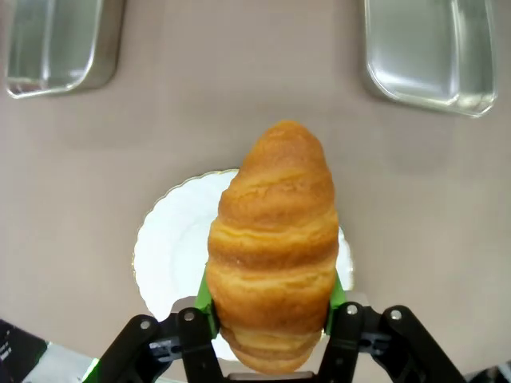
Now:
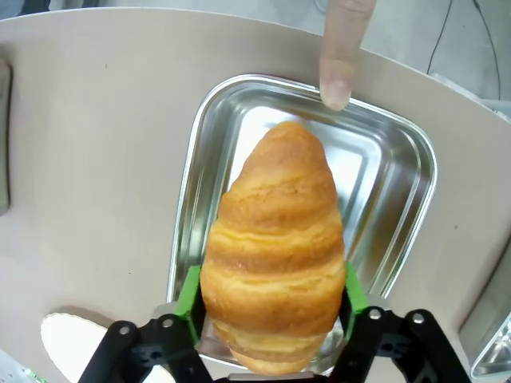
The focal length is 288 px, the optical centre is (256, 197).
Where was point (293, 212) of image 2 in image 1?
moved
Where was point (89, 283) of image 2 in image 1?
[229, 123]
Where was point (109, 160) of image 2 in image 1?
out of view
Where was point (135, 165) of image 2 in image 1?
out of view
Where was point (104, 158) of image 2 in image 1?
out of view
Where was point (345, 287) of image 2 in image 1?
on the gripper
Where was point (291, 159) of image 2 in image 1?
moved
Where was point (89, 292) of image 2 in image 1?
[226, 138]
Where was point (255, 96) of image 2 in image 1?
out of view
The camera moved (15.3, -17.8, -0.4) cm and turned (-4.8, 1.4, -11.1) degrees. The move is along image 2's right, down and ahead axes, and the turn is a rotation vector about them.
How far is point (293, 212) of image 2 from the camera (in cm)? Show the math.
Match in image 1: it moved, so can't triangulate
Depth by eye ≈ 10.2 cm
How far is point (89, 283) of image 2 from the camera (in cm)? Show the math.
Match in image 1: (229, 123)
Lens distortion: too large to triangulate
Depth by eye ≈ 24.9 cm
